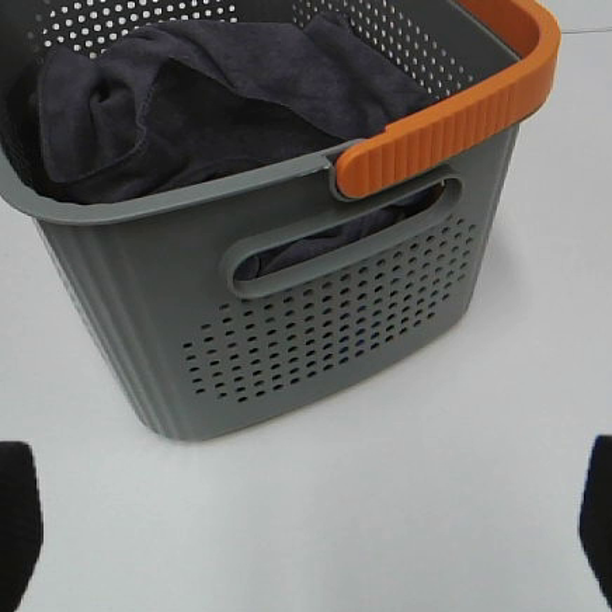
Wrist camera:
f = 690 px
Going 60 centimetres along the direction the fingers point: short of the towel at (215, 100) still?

No

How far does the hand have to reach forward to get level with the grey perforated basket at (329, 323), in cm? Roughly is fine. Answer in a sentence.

The approach depth from the fingertips to the grey perforated basket at (329, 323) is about 23 centimetres.

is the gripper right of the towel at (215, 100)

Yes

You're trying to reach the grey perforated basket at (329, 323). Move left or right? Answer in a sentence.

The side of the gripper that the grey perforated basket at (329, 323) is on is the right.

